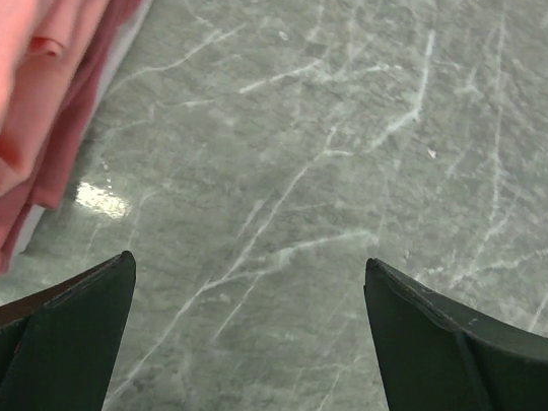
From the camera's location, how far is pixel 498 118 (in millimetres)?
431

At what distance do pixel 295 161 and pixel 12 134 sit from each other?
20.6cm

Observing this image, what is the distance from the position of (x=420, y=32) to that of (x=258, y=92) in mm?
195

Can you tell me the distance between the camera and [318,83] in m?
0.338

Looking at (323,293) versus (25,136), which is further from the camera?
(323,293)

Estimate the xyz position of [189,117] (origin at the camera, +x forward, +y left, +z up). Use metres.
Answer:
(0.288, 0.061, 0.064)

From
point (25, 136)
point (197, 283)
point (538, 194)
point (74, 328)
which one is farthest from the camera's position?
point (538, 194)

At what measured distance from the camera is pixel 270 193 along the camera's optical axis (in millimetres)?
307

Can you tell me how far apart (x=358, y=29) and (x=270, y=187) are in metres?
0.175

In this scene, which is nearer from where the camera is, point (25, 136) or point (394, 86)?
point (25, 136)

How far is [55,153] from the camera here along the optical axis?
20.3cm

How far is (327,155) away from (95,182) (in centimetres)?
18.0

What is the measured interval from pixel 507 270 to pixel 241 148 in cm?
30.5

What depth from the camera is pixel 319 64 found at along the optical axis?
1.119 ft

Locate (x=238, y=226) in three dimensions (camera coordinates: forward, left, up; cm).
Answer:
(29.3, 2.6, -1.6)

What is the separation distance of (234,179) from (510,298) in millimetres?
313

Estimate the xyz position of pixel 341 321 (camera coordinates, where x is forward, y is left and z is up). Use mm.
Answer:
(318, -54, -93)

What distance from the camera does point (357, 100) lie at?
1.160 ft

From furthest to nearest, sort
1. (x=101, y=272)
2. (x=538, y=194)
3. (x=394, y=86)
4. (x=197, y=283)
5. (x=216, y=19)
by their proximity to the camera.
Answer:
(x=538, y=194)
(x=394, y=86)
(x=216, y=19)
(x=197, y=283)
(x=101, y=272)

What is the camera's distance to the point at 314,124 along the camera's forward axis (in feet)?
1.088

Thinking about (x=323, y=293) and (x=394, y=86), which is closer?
(x=323, y=293)

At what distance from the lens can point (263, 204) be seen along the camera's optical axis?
0.995 ft

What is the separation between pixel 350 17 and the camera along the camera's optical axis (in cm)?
36.2
